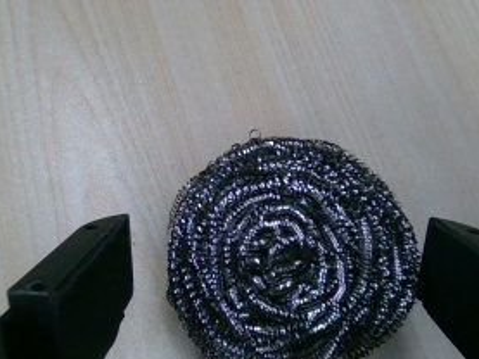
the round steel-wool scourer seen at column 293, row 254 distance from viewpoint: 81 mm
the round steel-wool scourer seen at column 293, row 254 width (real): 56 mm
